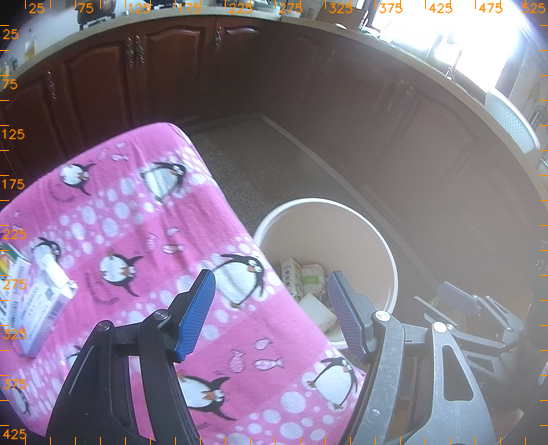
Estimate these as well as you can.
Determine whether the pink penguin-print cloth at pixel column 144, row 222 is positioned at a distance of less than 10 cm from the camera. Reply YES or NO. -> NO
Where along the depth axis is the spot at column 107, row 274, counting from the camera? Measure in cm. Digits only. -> 16.5
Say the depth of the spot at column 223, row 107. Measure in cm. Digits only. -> 116.8
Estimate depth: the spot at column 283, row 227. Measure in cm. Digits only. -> 40.5
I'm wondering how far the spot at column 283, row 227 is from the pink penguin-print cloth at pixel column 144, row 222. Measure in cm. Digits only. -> 26.2
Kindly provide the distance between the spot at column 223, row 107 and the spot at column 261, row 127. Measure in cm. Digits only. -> 30.4
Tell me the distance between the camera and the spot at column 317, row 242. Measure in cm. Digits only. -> 48.4
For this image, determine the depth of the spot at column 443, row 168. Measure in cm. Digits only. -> 61.4
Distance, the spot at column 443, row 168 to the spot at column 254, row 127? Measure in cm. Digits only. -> 117.2
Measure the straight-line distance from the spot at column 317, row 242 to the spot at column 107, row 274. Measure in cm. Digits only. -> 42.3
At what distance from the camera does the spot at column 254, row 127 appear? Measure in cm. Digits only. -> 134.3
